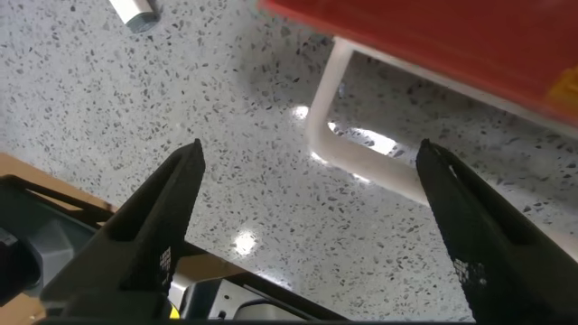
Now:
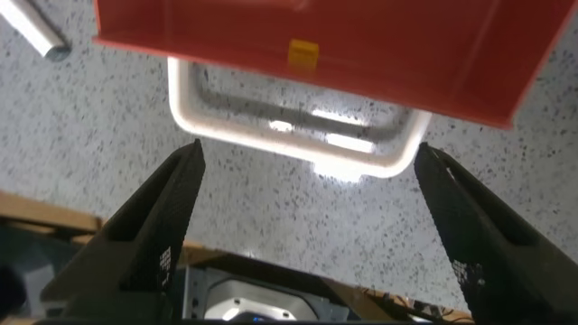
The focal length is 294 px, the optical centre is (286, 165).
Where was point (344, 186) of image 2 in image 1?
hidden
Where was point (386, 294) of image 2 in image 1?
out of view
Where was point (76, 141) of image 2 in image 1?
[136, 132]
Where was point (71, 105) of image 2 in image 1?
[141, 88]
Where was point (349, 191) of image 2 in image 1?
hidden
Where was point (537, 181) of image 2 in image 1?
out of view
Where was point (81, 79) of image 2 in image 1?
[162, 60]
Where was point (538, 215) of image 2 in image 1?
out of view
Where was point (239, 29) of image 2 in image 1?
[417, 39]
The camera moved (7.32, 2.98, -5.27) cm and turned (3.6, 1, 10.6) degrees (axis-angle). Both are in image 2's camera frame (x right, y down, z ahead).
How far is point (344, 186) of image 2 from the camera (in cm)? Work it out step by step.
Match in image 1: hidden, so can't triangulate
Depth ≈ 22.2 cm
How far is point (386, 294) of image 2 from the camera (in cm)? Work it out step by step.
Match in image 1: out of view, so can't triangulate
Depth ≈ 27.3 cm
